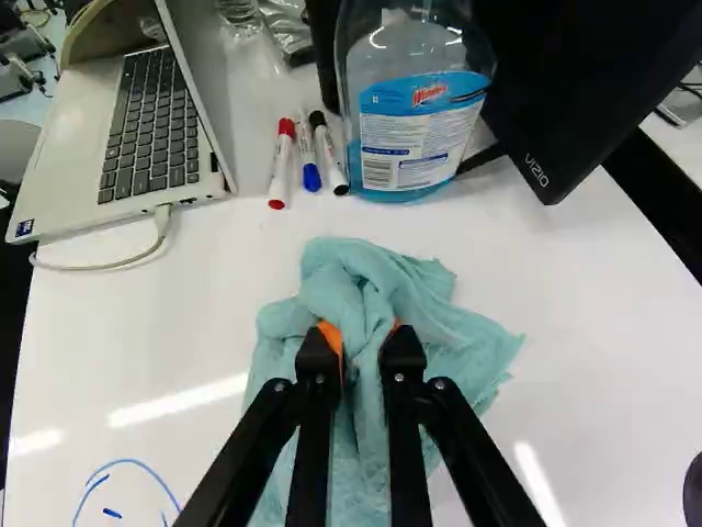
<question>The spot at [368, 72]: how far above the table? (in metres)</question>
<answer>Approx. 0.118 metres.</answer>
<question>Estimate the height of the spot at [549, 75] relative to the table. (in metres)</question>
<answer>Approx. 0.109 metres.</answer>
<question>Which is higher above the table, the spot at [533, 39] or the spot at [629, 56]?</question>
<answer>The spot at [629, 56].</answer>
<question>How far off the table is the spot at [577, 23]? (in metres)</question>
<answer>Approx. 0.140 metres.</answer>
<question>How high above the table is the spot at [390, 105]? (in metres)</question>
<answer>Approx. 0.102 metres.</answer>
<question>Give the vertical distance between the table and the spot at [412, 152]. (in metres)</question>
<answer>Approx. 0.065 metres.</answer>
